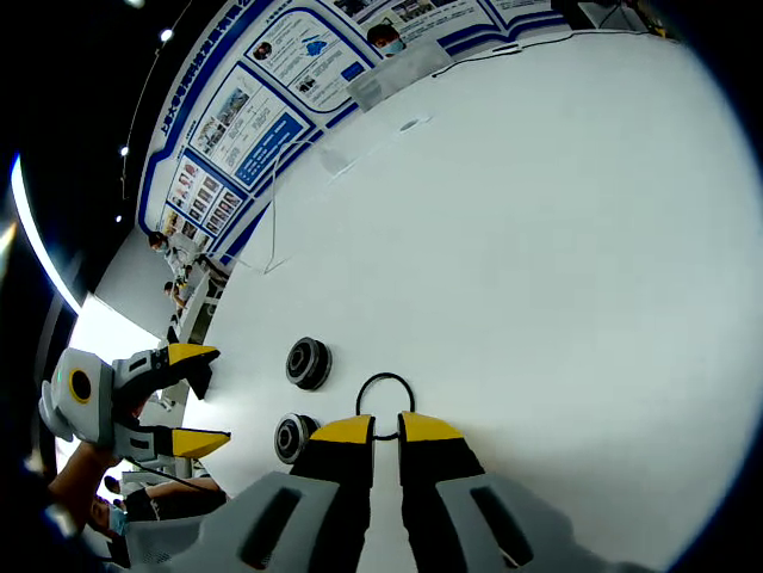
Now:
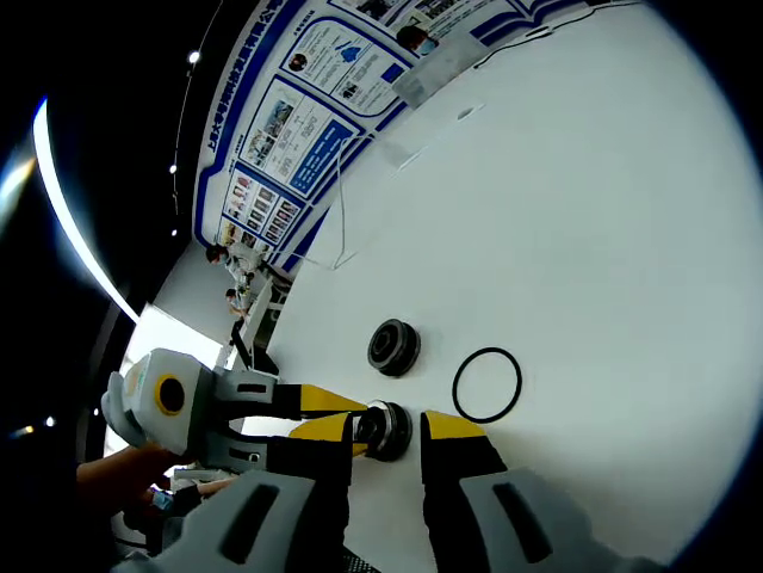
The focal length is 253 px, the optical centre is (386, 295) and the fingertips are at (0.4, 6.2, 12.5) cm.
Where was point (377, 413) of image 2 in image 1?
[291, 425]
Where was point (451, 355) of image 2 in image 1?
[355, 374]
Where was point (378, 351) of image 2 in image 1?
[294, 367]
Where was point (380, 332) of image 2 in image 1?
[296, 349]
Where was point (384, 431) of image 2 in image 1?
[298, 442]
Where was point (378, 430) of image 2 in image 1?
[292, 441]
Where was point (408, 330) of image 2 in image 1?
[320, 347]
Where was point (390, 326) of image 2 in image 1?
[304, 344]
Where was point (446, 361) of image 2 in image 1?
[351, 379]
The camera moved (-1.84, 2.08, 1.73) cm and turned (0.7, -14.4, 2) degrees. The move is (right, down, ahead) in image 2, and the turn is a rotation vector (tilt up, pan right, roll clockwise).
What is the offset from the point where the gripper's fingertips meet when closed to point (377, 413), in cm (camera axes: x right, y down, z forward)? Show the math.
In image 1: (291, 425)
Lens distortion: too large to triangulate
Depth ≈ 15.5 cm
Right of the camera ≈ -0.6 cm
Down from the camera ≈ 7.8 cm
From the fingertips = (right, down, depth) - fingertips = (-0.6, 7.8, 15.5) - (0.4, 6.2, 12.5) = (-1.0, 1.6, 3.0) cm
Between the fingers? no
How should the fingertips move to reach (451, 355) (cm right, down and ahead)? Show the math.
In image 1: (355, 374)
Lens distortion: too large to triangulate
Depth ≈ 16.0 cm
Right of the camera ≈ 4.3 cm
Down from the camera ≈ 3.9 cm
From the fingertips = (right, down, depth) - fingertips = (4.3, 3.9, 16.0) - (0.4, 6.2, 12.5) = (3.9, -2.3, 3.5) cm
Between the fingers? no
